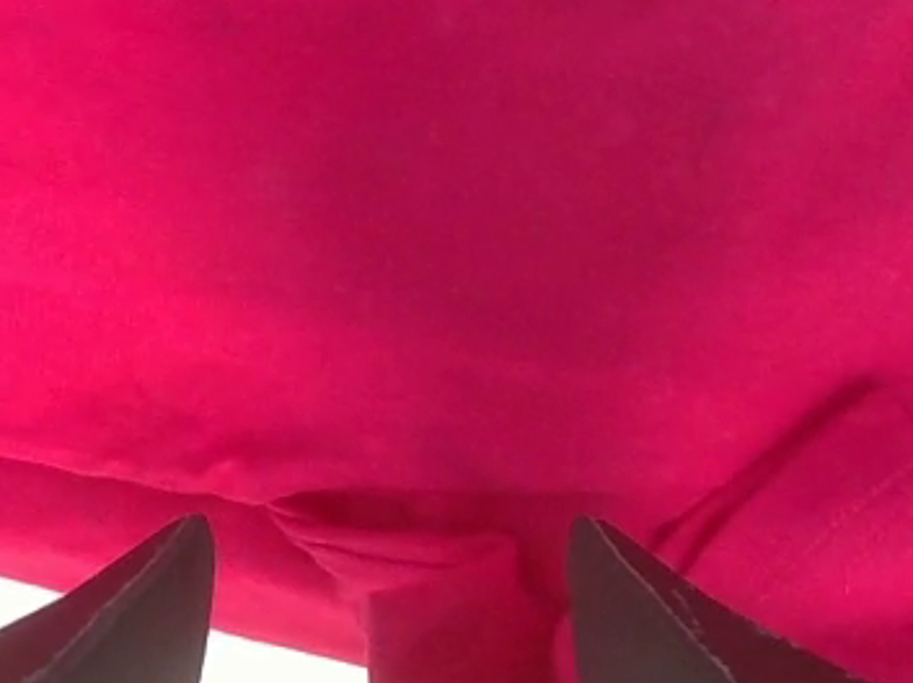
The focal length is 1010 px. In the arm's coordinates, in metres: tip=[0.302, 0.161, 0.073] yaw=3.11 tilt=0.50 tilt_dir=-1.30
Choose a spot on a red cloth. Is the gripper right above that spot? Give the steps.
Red cloth: pixel (68, 169)
Where the gripper would land: (427, 408)
Error right in the image ≈ -0.068 m
Error up in the image ≈ 0.044 m
Image right, in the arm's axes = (cos(yaw), sin(yaw)) = (cos(3.11), sin(3.11)) = (-1.000, 0.032)
Image up, in the arm's axes = (-sin(yaw), cos(yaw)) = (-0.032, -1.000)
Move = error right × image right + error up × image up = -0.068 × (-1.000, 0.032) + 0.044 × (-0.032, -1.000) = (0.067, -0.046) m
Target = tip + move = (0.302, 0.161) + (0.067, -0.046) = (0.369, 0.115) m
Distance to move = √(0.067² + (-0.046)²) = 0.081 m
Lined up (within 0.02 m)? 0.081 ≥ 0.02, so no
